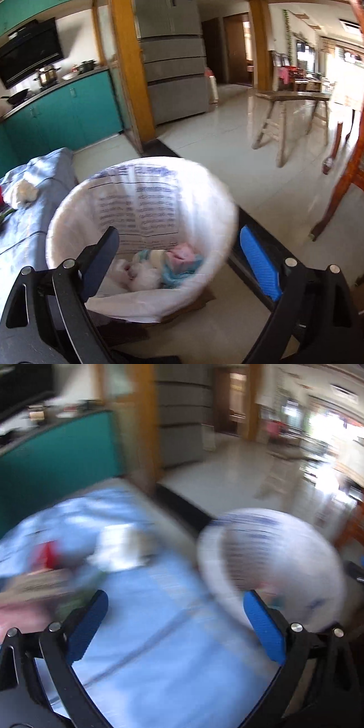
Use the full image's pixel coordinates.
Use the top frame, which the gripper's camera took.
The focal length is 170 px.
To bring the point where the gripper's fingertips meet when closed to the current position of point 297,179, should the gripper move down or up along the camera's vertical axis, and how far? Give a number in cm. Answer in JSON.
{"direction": "up", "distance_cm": 4.9}

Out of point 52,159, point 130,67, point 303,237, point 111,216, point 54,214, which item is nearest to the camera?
point 54,214

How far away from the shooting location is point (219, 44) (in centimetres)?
350.1

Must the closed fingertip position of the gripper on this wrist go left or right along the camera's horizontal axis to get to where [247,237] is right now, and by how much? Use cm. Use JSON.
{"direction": "right", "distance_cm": 4.1}

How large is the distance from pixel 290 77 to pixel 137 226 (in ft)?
13.485

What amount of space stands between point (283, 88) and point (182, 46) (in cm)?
282.5

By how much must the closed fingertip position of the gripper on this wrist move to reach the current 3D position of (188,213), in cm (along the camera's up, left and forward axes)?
(-2.8, -1.1, 21.9)

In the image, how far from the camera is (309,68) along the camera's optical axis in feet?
9.721

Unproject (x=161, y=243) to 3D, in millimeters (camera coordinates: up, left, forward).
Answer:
(-146, 48, 391)

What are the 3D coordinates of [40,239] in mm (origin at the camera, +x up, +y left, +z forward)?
(-87, 217, 186)

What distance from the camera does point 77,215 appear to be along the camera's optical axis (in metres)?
0.262

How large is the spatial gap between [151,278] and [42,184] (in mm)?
312

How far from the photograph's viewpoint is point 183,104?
1790mm

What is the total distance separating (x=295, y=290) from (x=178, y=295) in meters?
0.114

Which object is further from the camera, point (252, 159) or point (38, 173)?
point (252, 159)

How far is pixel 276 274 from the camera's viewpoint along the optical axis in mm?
61

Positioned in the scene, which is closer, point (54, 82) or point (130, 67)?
point (130, 67)

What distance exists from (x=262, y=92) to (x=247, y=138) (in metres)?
0.543

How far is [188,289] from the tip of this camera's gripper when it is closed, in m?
0.064

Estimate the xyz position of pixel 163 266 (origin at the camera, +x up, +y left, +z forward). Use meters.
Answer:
(-0.166, 0.036, 0.312)

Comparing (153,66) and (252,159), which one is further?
(153,66)

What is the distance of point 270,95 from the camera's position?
0.794m

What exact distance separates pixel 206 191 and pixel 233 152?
104.4 cm

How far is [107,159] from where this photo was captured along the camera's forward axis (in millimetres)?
1390

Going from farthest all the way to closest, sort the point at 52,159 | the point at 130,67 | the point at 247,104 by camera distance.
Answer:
1. the point at 247,104
2. the point at 130,67
3. the point at 52,159

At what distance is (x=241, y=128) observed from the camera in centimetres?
156.6

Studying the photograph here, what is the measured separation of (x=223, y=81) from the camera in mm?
4175
